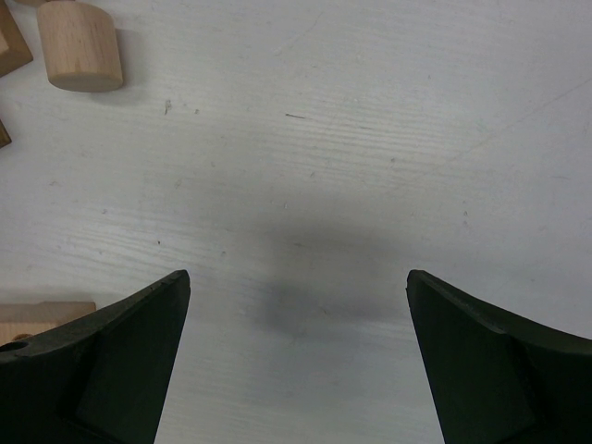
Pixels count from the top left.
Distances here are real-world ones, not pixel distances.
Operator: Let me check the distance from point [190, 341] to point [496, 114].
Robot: 18.8 cm
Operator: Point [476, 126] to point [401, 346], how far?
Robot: 11.4 cm
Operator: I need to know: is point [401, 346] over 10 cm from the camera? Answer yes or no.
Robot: yes
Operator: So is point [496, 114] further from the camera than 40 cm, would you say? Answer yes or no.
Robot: no
